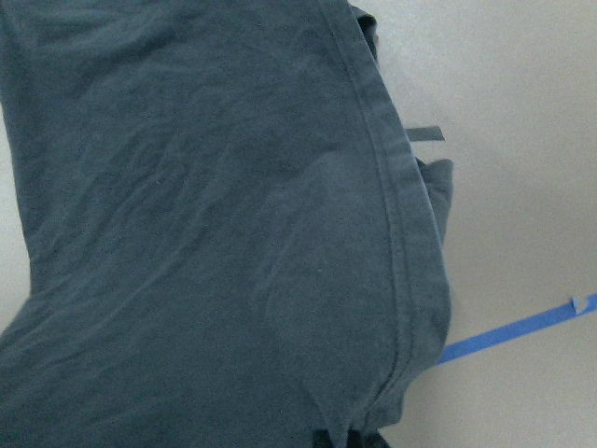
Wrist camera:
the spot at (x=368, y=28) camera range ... 13.5 in
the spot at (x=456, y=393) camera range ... 11.1 in
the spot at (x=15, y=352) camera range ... 11.9 in
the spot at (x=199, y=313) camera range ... 12.1 in
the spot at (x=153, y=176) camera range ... 12.6 in
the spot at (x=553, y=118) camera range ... 11.9 in
